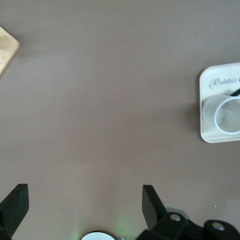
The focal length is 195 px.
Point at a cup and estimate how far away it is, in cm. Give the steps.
Location: (234, 114)
Edges: (225, 95), (236, 133)
Apparent size = √((236 - 225)² + (133 - 95)²) = 40 px
True size ≈ 10.2 cm
Distance from the camera = focal length × true size / apparent size = 195 × 10.2 / 40 = 49.7 cm
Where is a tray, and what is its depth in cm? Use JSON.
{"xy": [216, 82], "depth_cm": 54.0}
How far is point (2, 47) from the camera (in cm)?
55.9
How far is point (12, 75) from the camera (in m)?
0.586
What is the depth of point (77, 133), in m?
0.615
